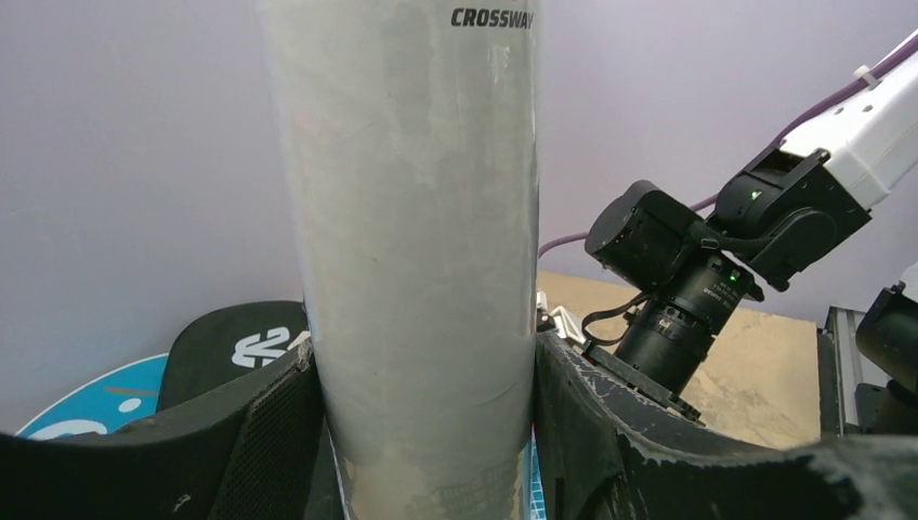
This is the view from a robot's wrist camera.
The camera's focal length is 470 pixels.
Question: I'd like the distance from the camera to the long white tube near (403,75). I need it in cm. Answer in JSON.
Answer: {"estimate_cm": 8}

